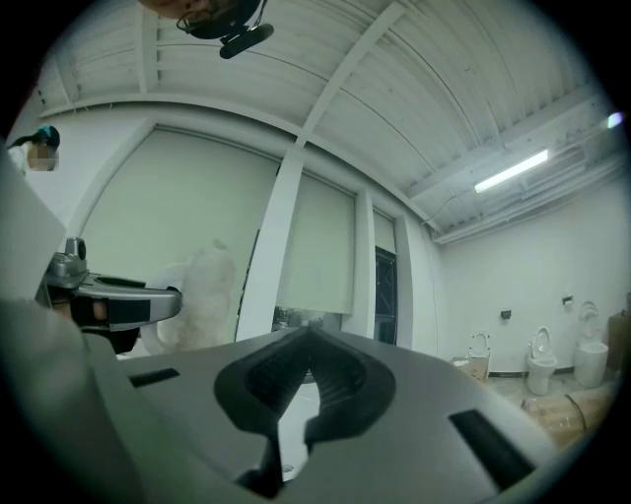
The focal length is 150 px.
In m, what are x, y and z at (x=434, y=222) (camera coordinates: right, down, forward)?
(2.228, -0.603, 2.203)

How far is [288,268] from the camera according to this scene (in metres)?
1.19

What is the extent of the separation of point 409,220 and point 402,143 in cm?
121.7

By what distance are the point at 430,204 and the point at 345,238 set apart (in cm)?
180.7

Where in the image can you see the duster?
(198, 296)

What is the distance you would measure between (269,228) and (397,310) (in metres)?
1.88

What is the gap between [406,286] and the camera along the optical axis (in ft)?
5.75

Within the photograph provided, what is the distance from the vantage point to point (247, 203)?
1.16m

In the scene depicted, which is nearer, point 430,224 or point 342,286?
point 342,286

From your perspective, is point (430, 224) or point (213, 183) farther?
point (430, 224)

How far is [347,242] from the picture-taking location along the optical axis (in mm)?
1568

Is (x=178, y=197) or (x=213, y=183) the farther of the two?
(x=213, y=183)

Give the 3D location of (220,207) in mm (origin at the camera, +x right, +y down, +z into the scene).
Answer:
(-726, -392, 1043)

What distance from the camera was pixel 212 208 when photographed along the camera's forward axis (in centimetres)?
101.1

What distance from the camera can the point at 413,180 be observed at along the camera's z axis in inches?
68.00

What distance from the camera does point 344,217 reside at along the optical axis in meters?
1.65

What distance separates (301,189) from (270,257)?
871 millimetres

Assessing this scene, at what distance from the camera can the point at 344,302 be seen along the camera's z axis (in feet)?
4.45
